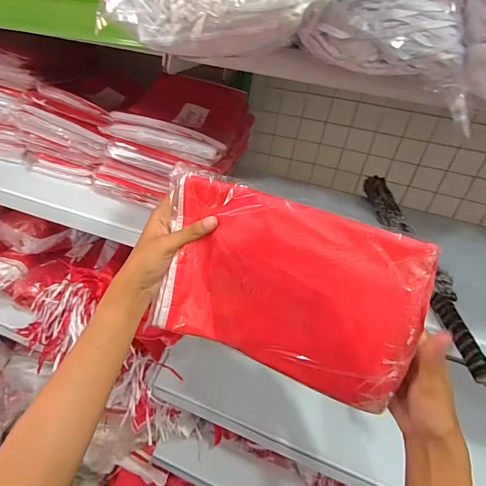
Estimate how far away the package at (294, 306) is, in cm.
33.6
